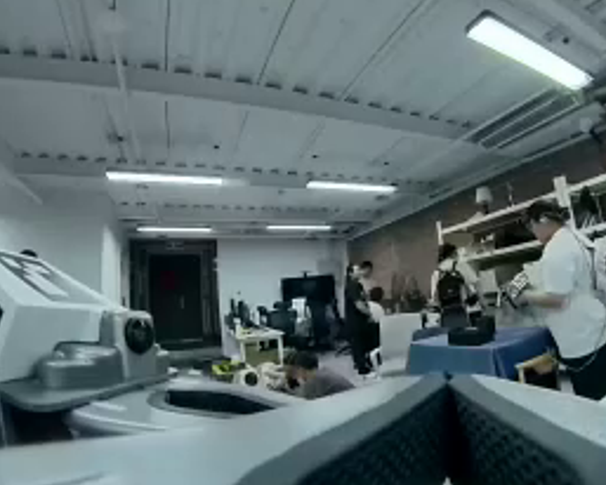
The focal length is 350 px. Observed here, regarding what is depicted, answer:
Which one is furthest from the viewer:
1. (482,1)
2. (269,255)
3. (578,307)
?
(269,255)

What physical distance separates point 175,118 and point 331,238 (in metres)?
3.203

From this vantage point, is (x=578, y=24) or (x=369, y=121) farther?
(x=369, y=121)

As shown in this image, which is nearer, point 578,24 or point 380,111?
point 578,24

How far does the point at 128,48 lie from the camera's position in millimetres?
2415

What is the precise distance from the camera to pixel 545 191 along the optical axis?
338.8cm

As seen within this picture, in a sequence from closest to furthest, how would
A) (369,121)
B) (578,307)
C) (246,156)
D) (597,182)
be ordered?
(578,307) → (597,182) → (369,121) → (246,156)

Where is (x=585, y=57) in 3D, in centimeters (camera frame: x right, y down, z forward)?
(220.1, -153.6, 201.3)

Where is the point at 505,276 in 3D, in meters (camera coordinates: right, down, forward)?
(2.203, 0.438, 3.523)

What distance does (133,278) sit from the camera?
5961 millimetres

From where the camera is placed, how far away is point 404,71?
8.484 feet

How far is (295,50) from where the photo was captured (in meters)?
2.426

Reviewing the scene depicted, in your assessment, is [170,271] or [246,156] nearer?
[246,156]

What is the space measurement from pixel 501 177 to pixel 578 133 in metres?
1.268

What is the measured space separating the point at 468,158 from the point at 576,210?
5.981 feet

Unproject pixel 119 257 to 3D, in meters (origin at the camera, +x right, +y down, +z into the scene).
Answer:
(-2.907, 0.274, 5.860)

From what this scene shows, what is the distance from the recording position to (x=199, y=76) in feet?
8.966

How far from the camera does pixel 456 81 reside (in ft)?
8.653

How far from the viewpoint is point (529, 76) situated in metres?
2.420

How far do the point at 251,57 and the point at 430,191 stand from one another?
126.75 inches

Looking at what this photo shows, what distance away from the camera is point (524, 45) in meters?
1.592

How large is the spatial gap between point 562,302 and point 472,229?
2.815 meters

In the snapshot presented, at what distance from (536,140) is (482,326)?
2.476 metres
